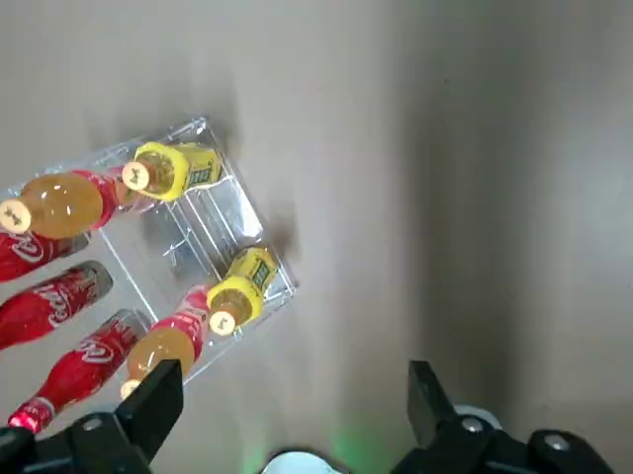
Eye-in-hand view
Where does the cola at (41, 308) sit laterally compared with the fingertips? No need to be exact.
=> 27 centimeters to the left
What's the along-axis gap between the gripper tips and the cola at (41, 308)? No need to be exact.
=> About 21 centimeters
